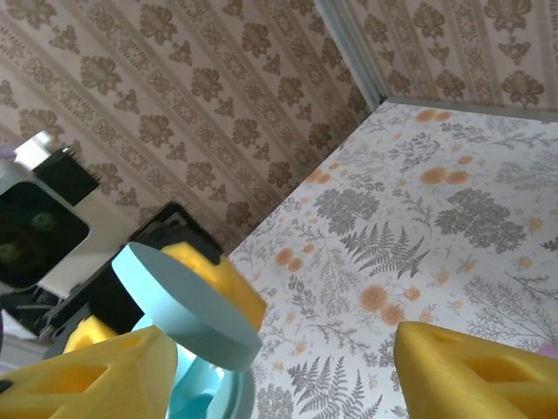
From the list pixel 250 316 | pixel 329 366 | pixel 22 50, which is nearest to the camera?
pixel 250 316

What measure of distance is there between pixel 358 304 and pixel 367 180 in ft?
0.87

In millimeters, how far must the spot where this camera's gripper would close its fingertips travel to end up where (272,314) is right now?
511

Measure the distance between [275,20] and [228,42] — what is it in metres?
0.12

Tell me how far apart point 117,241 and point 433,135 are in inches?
24.22

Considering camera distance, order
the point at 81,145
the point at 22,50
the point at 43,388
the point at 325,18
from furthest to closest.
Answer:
the point at 325,18 → the point at 81,145 → the point at 22,50 → the point at 43,388

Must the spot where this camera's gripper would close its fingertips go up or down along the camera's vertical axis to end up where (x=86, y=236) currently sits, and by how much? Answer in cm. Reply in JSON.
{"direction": "up", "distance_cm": 2.3}

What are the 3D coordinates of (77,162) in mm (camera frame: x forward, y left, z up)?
(155, 94, 21)

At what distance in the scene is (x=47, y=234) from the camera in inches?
5.66

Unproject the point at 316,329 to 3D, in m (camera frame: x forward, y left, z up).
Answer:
(0.514, -0.052, -0.182)

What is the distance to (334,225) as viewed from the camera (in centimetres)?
63.9

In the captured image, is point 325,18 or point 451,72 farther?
point 325,18

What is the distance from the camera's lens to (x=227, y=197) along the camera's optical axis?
811 mm

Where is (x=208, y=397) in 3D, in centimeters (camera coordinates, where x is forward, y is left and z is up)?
(10.8, 2.3, -6.0)

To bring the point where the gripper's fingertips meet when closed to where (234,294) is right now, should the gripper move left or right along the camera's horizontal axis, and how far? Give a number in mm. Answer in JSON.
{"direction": "left", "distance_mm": 20}

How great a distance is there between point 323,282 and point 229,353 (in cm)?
49.4

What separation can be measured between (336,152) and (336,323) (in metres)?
0.42

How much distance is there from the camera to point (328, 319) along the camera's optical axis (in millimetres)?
513

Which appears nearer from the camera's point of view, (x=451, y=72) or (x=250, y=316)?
(x=250, y=316)

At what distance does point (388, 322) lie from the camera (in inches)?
17.93

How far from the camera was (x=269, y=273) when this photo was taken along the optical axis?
656mm

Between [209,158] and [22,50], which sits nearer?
[22,50]

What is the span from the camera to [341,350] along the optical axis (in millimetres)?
467

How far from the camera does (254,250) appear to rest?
2.404 ft

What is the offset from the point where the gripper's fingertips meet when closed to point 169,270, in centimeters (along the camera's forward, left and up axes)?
(1.2, 3.6, 1.7)

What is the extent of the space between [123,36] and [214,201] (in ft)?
1.22

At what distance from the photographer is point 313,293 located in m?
0.56
